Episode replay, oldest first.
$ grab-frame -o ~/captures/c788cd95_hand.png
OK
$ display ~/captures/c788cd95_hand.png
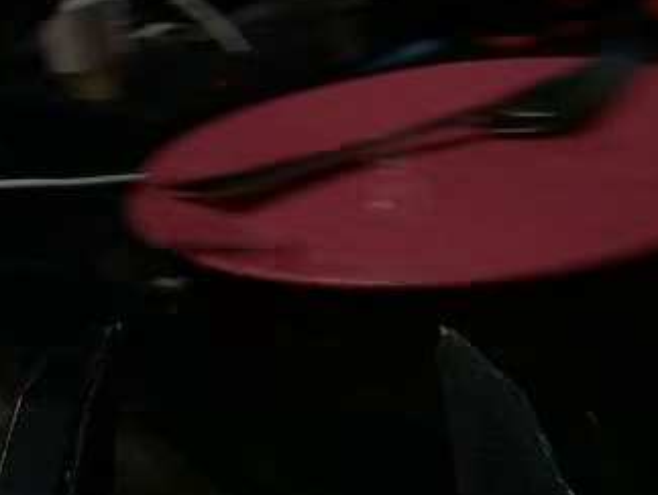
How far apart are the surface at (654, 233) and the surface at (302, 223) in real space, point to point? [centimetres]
10.8
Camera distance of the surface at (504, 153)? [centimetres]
29.5
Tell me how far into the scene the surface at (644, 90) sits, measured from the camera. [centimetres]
30.5
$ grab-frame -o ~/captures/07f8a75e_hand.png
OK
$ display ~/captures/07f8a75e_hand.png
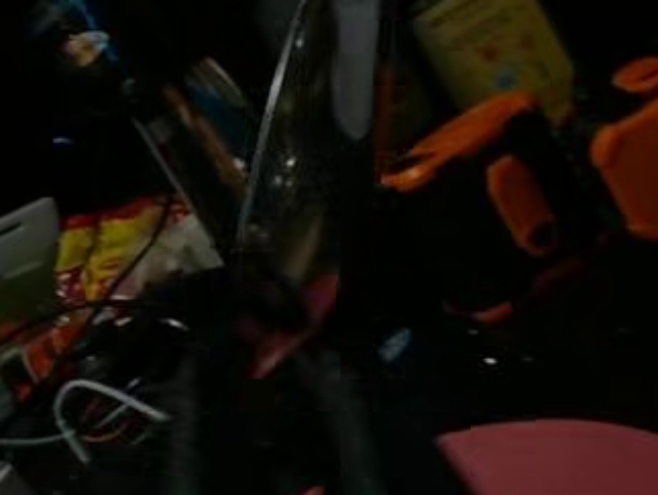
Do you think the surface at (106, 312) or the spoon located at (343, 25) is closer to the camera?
spoon located at (343, 25)
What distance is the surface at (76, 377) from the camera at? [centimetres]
60.5
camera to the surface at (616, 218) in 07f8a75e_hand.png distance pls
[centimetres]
40.5
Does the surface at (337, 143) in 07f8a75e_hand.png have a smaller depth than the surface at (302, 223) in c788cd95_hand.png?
yes
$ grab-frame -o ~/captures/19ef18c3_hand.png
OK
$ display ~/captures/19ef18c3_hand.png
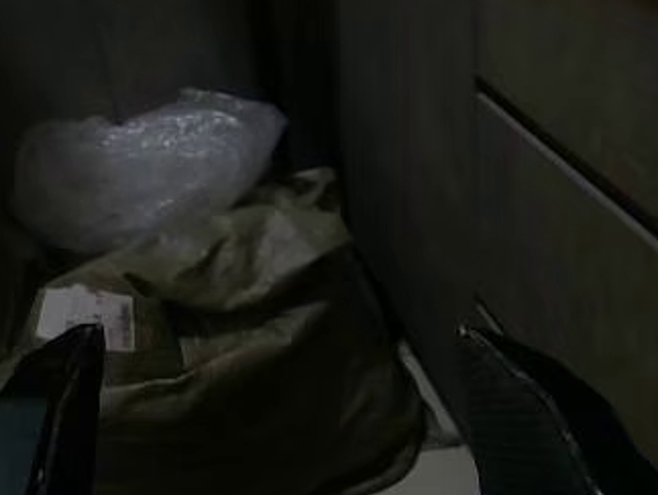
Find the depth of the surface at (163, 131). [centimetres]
113.8
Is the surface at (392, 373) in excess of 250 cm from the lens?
no
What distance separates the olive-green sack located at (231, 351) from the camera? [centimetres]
98.0
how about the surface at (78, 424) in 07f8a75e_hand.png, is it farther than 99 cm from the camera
no
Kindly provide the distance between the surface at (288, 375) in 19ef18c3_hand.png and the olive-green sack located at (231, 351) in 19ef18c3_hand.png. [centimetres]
8.5
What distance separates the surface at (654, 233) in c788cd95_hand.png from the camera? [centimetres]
19.7
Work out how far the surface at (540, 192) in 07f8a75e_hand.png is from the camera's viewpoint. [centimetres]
39.2
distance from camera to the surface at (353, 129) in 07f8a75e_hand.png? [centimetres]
11.2
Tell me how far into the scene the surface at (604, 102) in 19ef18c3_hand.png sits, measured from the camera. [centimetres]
46.2
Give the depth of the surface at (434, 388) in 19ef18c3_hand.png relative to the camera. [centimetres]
106.7
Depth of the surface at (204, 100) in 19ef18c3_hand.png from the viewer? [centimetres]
117.3
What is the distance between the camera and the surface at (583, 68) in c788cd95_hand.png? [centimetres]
32.7
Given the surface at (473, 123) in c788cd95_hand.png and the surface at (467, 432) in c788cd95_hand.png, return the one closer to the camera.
surface at (467, 432) in c788cd95_hand.png
